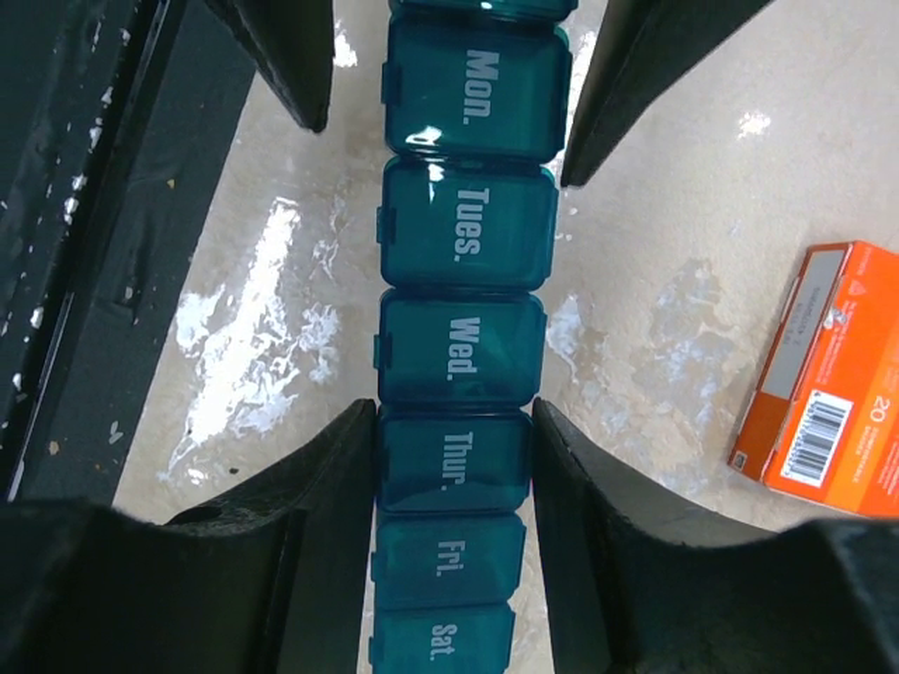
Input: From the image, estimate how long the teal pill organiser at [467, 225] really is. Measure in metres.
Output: 0.041
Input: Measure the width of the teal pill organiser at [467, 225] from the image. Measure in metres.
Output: 0.028
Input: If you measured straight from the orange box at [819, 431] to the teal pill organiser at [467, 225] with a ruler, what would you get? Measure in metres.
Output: 0.169
